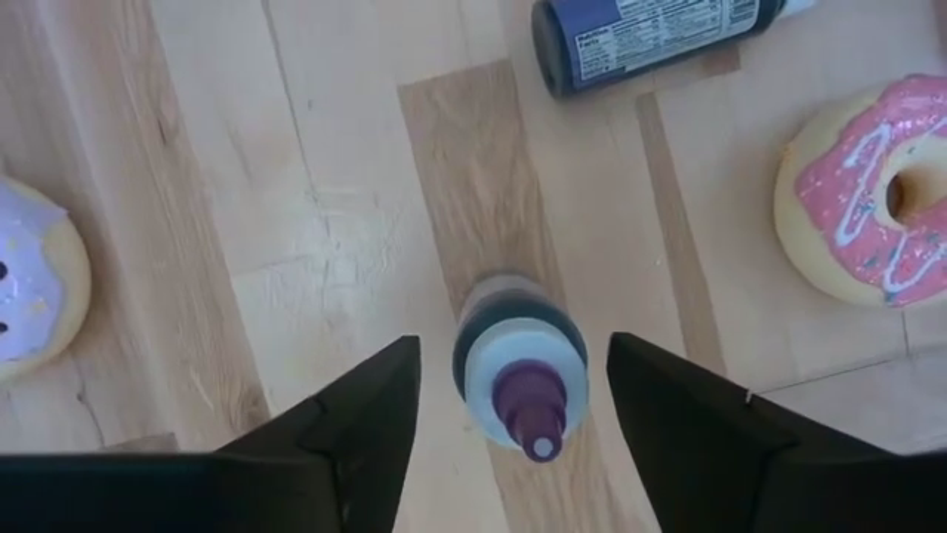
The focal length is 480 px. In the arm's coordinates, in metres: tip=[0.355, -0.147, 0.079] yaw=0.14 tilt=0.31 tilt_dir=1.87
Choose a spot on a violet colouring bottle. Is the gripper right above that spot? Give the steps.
Violet colouring bottle: pixel (517, 363)
Going straight down, the gripper lands at: (520, 354)
Offset right in the image: about -0.001 m
Offset up in the image: about 0.000 m
Image right, in the arm's axes = (cos(yaw), sin(yaw)) = (cos(0.14), sin(0.14)) = (0.990, 0.140)
Image up, in the arm's axes = (-sin(yaw), cos(yaw)) = (-0.140, 0.990)
Move = offset right * image right + offset up * image up = -0.001 * (0.990, 0.140) + 0.000 * (-0.140, 0.990) = (-0.001, 0.000) m
Target = tip + move = (0.355, -0.147) + (-0.001, 0.000) = (0.354, -0.147) m
Length of the move = sqrt((-0.001)^2 + 0.000^2) = 0.001 m
Lined up (within 0.02 m)? 0.001 < 0.02, so yes
